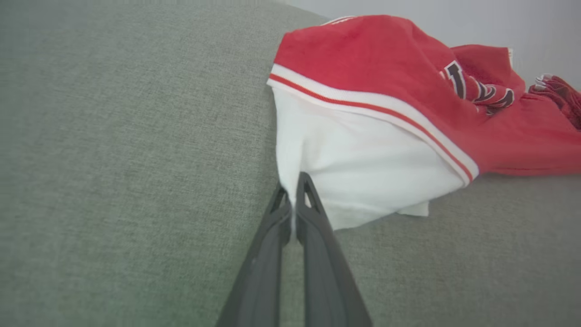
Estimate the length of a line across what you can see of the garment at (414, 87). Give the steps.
Real size ≈ 13.3 cm
Opposite edges: (397, 17), (440, 196)
Size in the image = sqrt((440 - 397)^2 + (196 - 17)^2) = 184 px
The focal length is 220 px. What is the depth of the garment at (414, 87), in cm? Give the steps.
Distance from the camera = focal length * real size / size in the image = 220 * 13.3 / 184 = 15.9 cm
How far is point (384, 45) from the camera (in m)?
0.16
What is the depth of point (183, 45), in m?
0.17
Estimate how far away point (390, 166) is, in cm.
13.7
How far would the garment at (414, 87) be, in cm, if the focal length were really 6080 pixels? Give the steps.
Distance from the camera = focal length * real size / size in the image = 6080 * 13.3 / 184 = 439.5 cm
